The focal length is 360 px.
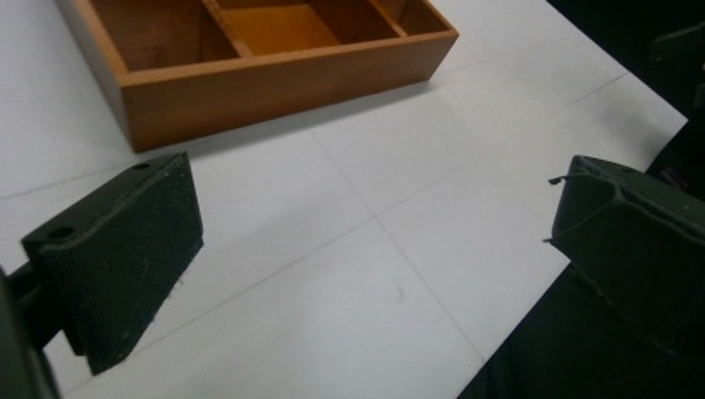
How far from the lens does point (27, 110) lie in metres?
0.19

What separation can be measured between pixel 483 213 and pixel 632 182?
8.08 inches

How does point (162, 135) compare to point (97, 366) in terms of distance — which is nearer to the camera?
point (97, 366)

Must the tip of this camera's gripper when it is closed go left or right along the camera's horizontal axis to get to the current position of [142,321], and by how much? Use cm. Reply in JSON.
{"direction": "left", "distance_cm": 4.4}

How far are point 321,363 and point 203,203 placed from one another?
4.09 inches

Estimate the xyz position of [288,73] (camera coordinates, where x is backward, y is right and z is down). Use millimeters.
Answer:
(-217, -39, -76)

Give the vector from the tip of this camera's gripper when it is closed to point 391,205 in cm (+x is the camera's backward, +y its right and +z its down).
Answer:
(-13.6, 2.1, 0.8)

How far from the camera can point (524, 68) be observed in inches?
16.87

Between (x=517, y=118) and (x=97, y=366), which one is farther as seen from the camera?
(x=517, y=118)

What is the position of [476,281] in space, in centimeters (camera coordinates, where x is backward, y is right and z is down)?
(-23.5, 8.1, 5.4)

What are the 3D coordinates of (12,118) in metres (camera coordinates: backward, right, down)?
(-0.184, -0.174, -0.041)

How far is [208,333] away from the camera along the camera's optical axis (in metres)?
0.16

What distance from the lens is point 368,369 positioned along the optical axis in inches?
7.13

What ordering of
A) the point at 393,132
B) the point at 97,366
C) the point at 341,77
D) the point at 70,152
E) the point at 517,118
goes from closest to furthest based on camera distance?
the point at 97,366 < the point at 70,152 < the point at 341,77 < the point at 393,132 < the point at 517,118

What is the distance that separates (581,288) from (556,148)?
0.481 ft

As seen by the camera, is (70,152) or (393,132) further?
(393,132)

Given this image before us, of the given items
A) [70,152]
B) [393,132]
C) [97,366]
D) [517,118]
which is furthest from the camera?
[517,118]

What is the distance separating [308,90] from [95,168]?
0.13 m

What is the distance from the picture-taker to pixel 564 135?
0.38m

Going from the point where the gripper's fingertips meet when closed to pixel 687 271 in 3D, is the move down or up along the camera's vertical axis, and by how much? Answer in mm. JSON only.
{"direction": "down", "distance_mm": 16}

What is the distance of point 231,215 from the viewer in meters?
0.20

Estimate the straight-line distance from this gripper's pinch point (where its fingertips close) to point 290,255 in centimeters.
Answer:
10.5

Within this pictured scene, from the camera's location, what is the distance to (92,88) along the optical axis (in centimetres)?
20.9

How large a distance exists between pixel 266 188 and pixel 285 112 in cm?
6.3

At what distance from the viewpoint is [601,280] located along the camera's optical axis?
0.241 ft

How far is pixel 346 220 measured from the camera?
0.22m

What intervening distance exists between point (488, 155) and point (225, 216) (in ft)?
0.74
